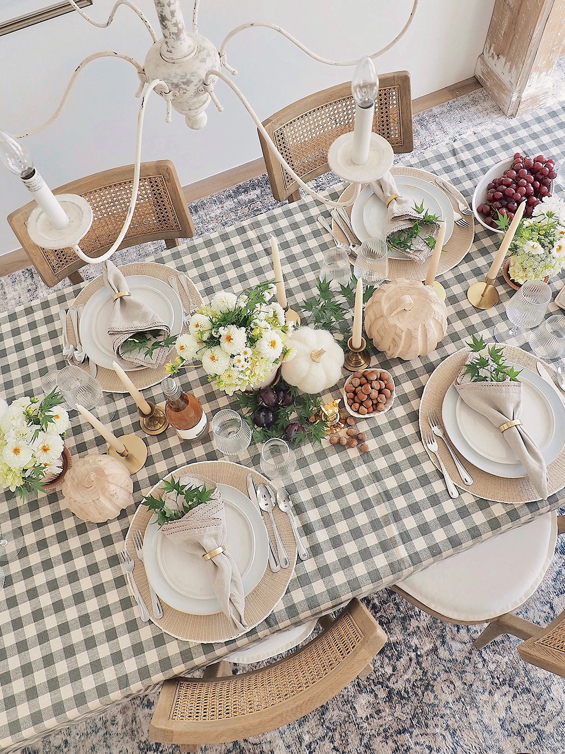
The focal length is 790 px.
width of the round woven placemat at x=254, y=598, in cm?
Looks like 37cm.
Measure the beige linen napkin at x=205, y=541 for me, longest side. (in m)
I'd say 0.32m.
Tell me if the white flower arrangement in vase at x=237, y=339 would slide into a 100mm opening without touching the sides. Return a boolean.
false
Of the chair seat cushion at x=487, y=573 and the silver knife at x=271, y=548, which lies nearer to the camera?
The silver knife is in front.
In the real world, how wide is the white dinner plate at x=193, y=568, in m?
0.26m or so.
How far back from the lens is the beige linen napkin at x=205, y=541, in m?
Estimated at 1.58m.
